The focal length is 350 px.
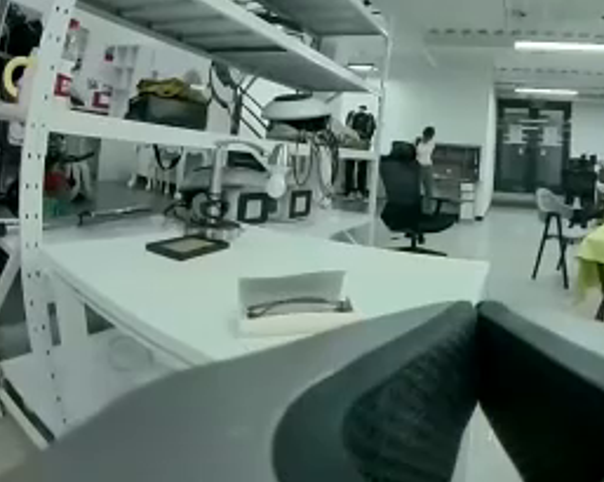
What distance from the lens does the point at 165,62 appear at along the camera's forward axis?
4401mm

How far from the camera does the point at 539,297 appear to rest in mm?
2282

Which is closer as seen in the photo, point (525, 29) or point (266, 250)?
point (266, 250)

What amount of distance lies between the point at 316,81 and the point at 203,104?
80.7cm

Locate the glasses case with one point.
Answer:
[292, 292]

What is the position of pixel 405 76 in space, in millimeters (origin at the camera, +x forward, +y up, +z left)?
(4515, 2280, -1326)

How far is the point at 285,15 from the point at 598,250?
225.8 cm

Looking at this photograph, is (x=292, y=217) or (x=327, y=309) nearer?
(x=327, y=309)

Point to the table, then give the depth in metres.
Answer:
(172,313), 0.565 metres

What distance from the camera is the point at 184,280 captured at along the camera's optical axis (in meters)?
0.70

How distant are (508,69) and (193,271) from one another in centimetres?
453.4

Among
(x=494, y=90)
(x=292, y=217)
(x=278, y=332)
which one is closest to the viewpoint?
(x=278, y=332)

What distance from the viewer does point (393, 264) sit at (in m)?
0.83

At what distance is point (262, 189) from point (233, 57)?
66.5 cm

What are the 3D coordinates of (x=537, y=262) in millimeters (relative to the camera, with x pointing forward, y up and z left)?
(2637, -299, -1910)

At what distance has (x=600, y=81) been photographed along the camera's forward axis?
9.788 feet

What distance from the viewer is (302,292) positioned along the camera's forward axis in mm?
584

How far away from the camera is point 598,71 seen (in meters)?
2.96

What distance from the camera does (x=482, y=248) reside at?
3.56m
